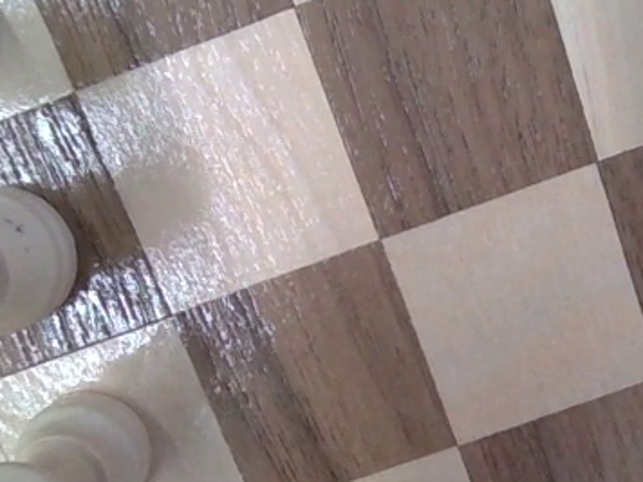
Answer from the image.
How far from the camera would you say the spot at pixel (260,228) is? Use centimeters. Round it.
10 centimeters
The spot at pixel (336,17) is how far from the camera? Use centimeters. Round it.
10 centimeters
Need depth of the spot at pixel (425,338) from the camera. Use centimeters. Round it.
10 centimeters
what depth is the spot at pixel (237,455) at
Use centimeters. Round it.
11 centimeters
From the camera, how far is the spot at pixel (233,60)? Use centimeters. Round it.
10 centimeters
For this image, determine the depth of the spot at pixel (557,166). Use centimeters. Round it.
10 centimeters
